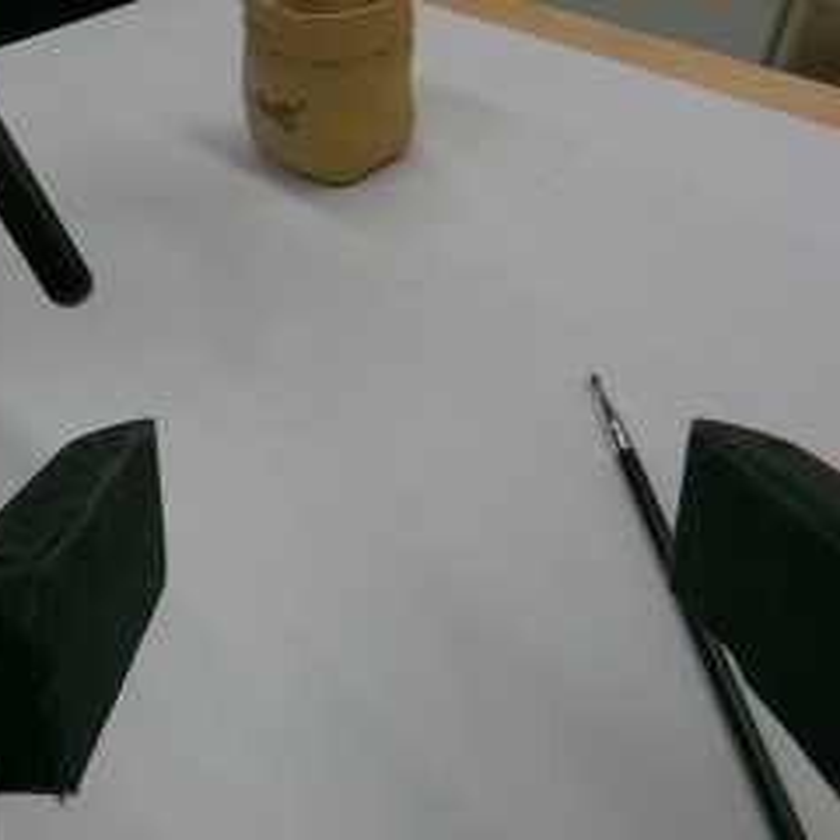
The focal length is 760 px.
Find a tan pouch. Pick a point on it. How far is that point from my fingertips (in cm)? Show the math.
Where the fingertips would meet: pixel (412, 464), depth ≈ 11.2 cm
Tan pouch: pixel (330, 89), depth ≈ 32.9 cm
Forward = object depth − fingertip depth = 32.9 − 11.2 = 21.7 cm
Right of the fingertips ≈ -1.8 cm
Down from the fingertips ≈ -15.0 cm
Distance = √(forward² + right² + down²) = √(21.7² + (-1.8)² + (-15.0)²) = 26.4 cm
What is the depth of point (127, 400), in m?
0.27
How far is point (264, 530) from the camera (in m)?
0.23
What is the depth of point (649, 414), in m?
0.25
